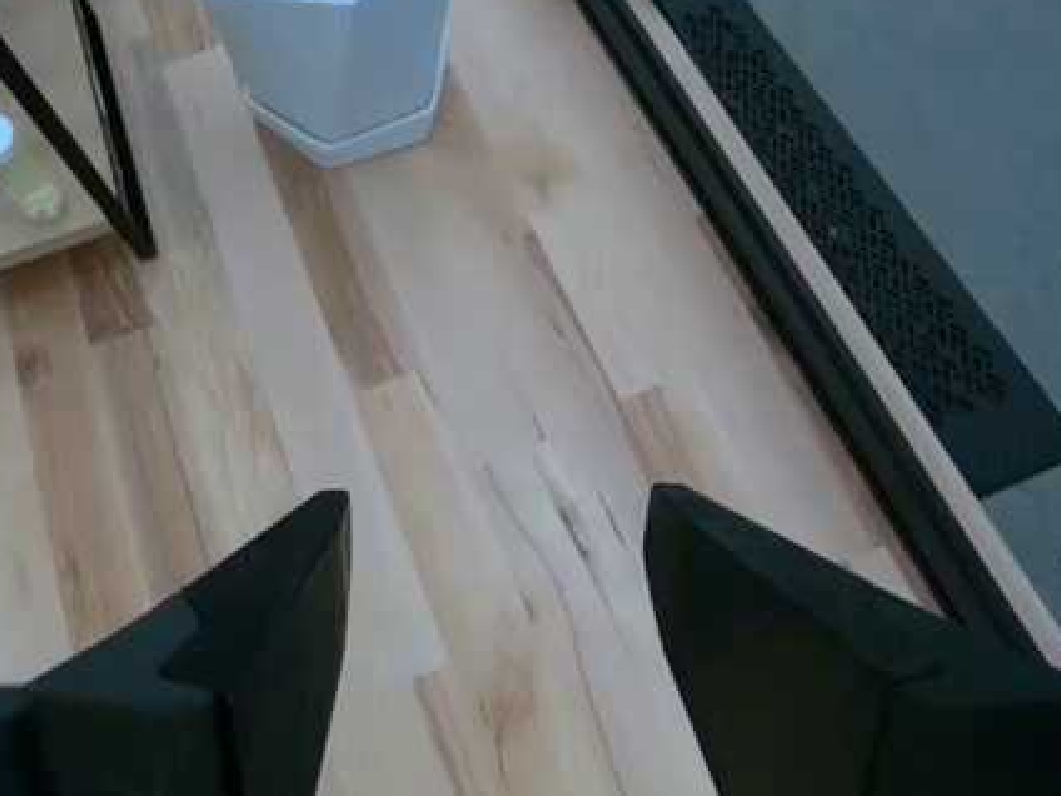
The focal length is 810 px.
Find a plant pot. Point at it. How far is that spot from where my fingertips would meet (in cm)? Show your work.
Where the fingertips would meet: at (502, 525), depth ≈ 10.9 cm
Plant pot: at (339, 53), depth ≈ 39.9 cm
Ahead = object depth - fingertip depth = 39.9 - 10.9 = 29.0 cm
Right of the fingertips ≈ -5.3 cm
Down from the fingertips ≈ -18.3 cm
Total distance = √(ahead² + right² + down²) = √(29.0² + (-5.3)² + (-18.3)²) = 34.7 cm
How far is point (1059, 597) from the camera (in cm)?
116.4
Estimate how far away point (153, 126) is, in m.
0.516
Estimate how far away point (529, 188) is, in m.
0.482
